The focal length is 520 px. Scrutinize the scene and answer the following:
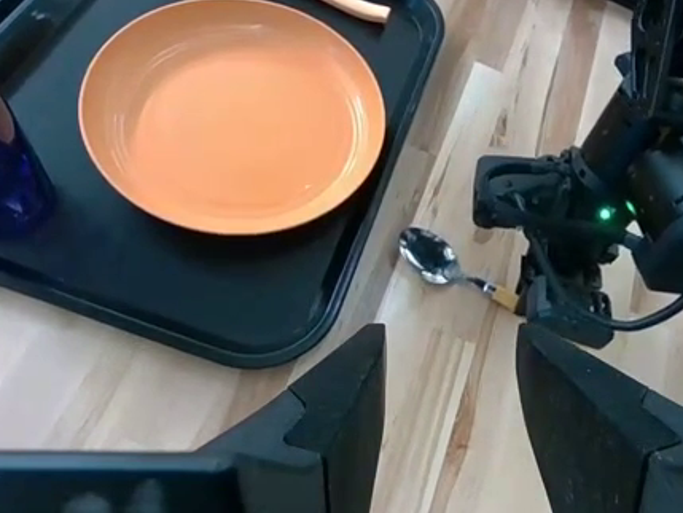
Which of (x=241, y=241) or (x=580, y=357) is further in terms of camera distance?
(x=241, y=241)

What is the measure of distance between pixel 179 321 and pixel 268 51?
27.8 cm

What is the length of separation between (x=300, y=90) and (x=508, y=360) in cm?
32.3

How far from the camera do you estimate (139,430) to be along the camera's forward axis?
382 millimetres

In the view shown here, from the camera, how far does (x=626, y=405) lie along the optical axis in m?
0.065

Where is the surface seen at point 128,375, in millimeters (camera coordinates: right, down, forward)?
(-153, 86, 397)

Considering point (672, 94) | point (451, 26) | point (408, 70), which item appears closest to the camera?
point (672, 94)

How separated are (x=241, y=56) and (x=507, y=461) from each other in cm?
44.2

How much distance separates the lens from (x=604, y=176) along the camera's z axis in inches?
12.09

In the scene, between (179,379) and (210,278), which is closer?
(179,379)

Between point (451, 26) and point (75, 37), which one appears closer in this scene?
point (75, 37)

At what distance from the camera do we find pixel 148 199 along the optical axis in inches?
17.26

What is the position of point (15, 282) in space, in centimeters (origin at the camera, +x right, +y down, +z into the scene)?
(-23.4, 1.9, 40.5)

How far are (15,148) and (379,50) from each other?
350mm

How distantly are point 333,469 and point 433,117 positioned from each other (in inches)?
20.03

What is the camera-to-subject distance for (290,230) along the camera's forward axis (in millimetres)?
457

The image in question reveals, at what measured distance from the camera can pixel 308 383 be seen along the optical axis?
0.253ft

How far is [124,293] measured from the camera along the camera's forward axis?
1.387ft

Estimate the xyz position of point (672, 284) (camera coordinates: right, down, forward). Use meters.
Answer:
(0.184, 0.016, 0.265)

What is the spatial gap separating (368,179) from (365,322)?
13.6cm

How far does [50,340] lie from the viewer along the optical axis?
1.318 feet

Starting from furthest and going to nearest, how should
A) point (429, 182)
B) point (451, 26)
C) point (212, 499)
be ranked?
point (451, 26), point (429, 182), point (212, 499)

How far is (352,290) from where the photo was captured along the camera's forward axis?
442 millimetres
